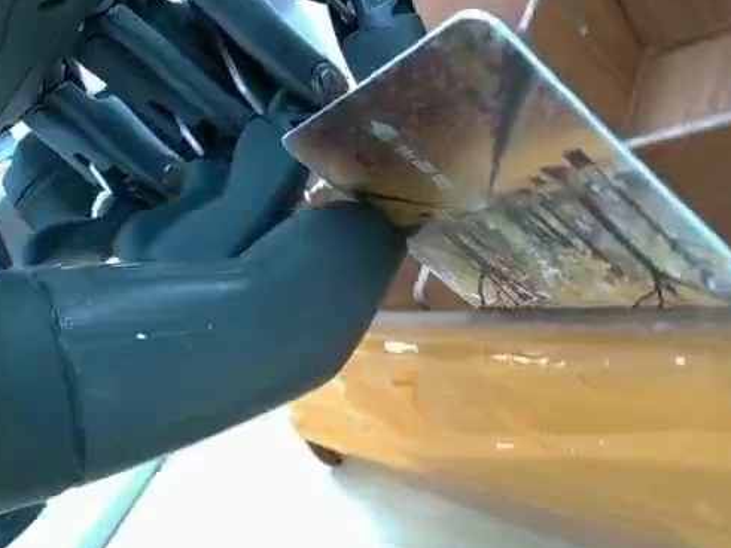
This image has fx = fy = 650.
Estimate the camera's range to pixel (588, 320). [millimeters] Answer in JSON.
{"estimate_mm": 98}

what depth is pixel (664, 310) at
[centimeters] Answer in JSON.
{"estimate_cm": 8.9}

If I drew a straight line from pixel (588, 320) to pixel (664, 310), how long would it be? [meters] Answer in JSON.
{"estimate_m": 0.012}

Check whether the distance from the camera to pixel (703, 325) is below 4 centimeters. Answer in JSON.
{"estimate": false}

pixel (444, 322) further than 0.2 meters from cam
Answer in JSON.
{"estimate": false}

